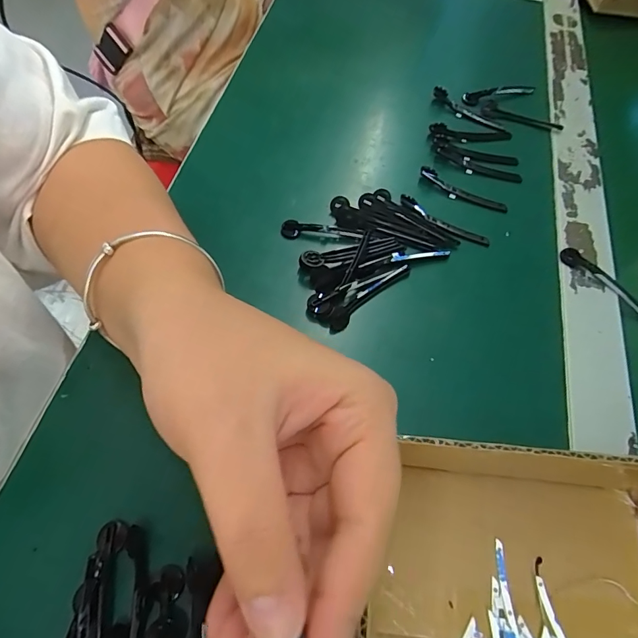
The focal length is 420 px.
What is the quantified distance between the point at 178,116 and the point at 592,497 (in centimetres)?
69.4

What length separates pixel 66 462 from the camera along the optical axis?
0.813ft

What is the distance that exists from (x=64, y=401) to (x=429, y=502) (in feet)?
0.702

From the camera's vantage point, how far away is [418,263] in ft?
0.988

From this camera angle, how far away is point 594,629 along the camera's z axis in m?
0.197

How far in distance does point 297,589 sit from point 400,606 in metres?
0.126

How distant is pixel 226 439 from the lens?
10.7 centimetres

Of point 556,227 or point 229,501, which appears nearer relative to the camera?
point 229,501

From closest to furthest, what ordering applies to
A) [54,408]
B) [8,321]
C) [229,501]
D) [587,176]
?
[229,501] → [8,321] → [54,408] → [587,176]

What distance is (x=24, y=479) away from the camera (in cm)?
24.0

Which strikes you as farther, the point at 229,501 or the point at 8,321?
the point at 8,321

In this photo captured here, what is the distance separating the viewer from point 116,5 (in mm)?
586

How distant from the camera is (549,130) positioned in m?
0.374

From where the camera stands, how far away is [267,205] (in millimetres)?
336

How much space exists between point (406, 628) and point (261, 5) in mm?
859

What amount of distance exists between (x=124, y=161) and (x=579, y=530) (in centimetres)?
32.2

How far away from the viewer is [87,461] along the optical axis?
0.825 feet

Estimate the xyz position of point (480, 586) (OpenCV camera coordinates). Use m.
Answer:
(0.078, 0.130, 0.204)

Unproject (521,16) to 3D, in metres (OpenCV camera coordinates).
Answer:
(0.235, -0.352, 0.489)

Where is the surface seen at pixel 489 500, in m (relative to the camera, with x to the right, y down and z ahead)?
(0.090, 0.096, 0.222)

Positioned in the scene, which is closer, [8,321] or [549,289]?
[8,321]

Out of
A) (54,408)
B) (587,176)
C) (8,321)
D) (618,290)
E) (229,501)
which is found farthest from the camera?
(587,176)

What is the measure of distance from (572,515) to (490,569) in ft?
0.175
